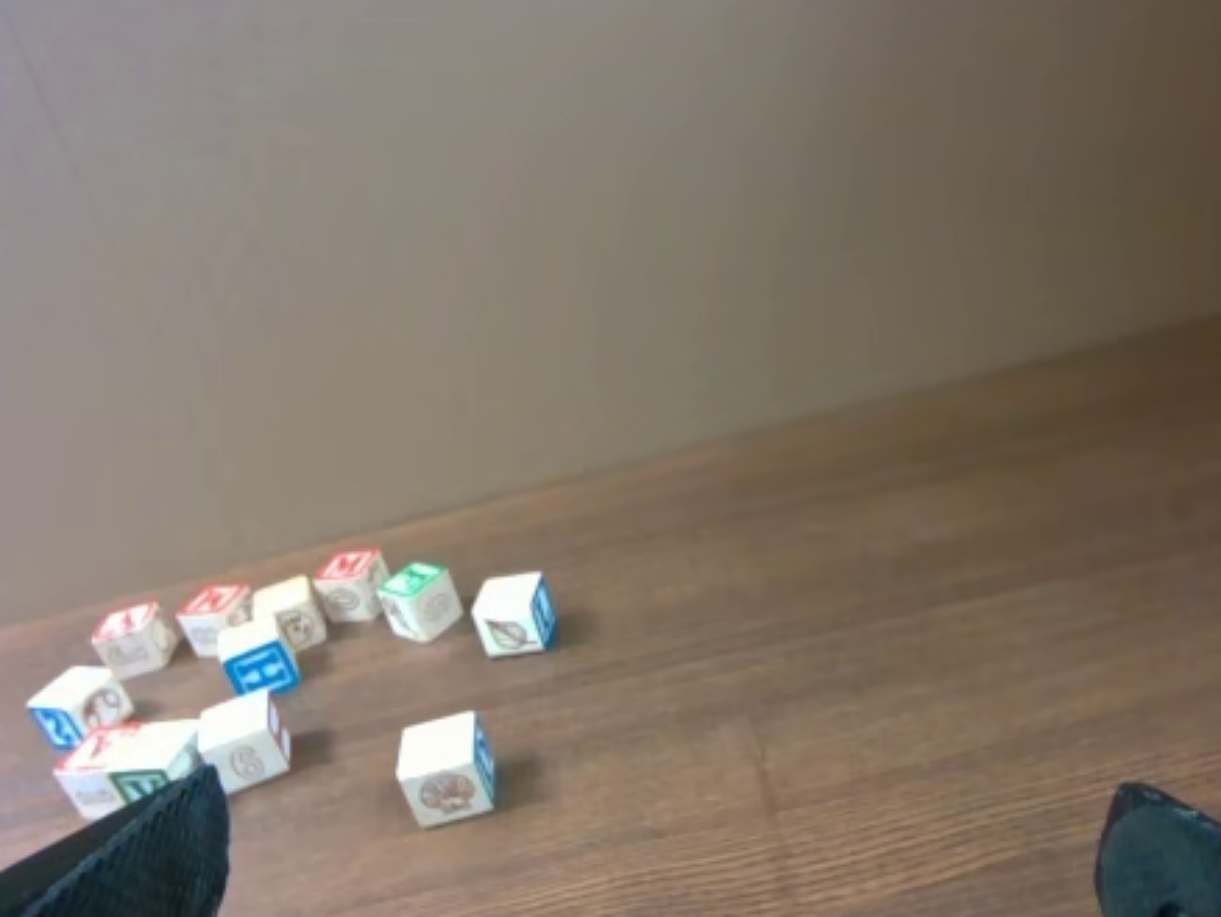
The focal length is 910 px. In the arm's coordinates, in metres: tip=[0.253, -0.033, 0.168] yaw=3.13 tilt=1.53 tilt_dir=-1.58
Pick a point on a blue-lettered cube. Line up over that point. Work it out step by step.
Blue-lettered cube: pixel (514, 606)
Spot straight below the gripper: below the image
Offset right in the image ≈ -0.108 m
Offset up in the image ≈ 0.302 m
Image right, in the arm's axes = (cos(yaw), sin(yaw)) = (cos(3.13), sin(3.13)) = (-1.000, 0.012)
Image up, in the arm's axes = (-sin(yaw), cos(yaw)) = (-0.012, -1.000)
Move = offset right * image right + offset up * image up = -0.108 * (-1.000, 0.012) + 0.302 * (-0.012, -1.000) = (0.104, -0.303) m
Goal = tip + move = (0.253, -0.033) + (0.104, -0.303) = (0.357, -0.336) m
Distance to move = sqrt(0.104^2 + (-0.303)^2) = 0.320 m
Lined up already (within 0.02 m)? 0.320 >= 0.02, so no
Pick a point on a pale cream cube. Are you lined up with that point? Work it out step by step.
Pale cream cube: pixel (246, 745)
Spot straight below the gripper: below the image
Offset right in the image ≈ -0.222 m
Offset up in the image ≈ 0.234 m
Image right, in the arm's axes = (cos(yaw), sin(yaw)) = (cos(3.13), sin(3.13)) = (-1.000, 0.012)
Image up, in the arm's axes = (-sin(yaw), cos(yaw)) = (-0.012, -1.000)
Move = offset right * image right + offset up * image up = -0.222 * (-1.000, 0.012) + 0.234 * (-0.012, -1.000) = (0.219, -0.237) m
Goal = tip + move = (0.253, -0.033) + (0.219, -0.237) = (0.472, -0.270) m
Distance to move = sqrt(0.219^2 + (-0.237)^2) = 0.323 m
Lined up (within 0.02 m)? 0.323 >= 0.02, so no
